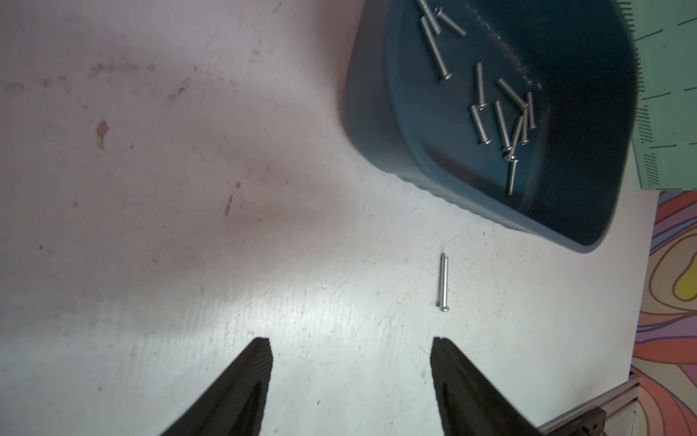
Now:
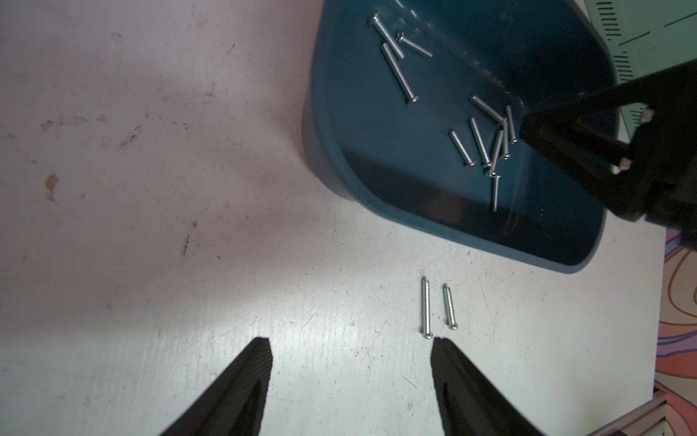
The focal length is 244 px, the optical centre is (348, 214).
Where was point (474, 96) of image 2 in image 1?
[500, 79]
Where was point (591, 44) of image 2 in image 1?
[620, 33]
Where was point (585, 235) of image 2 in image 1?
[596, 220]
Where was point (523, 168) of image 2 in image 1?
[538, 155]
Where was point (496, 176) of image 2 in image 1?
[514, 160]
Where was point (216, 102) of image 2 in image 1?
[261, 61]
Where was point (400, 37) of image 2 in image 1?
[437, 12]
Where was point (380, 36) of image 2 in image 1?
[419, 9]
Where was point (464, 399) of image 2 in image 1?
on the gripper
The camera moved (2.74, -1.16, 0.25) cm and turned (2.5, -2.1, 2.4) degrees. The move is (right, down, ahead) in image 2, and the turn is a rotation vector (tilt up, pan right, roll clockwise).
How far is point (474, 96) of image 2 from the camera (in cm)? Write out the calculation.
Match in image 1: (500, 79)
Lens distortion: small, but non-square pixels can throw off triangulation
Depth by eye ≈ 20.8 cm
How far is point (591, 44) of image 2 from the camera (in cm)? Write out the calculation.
Match in image 1: (620, 33)
Lens distortion: small, but non-square pixels can throw off triangulation
Depth by eye ≈ 17.8 cm
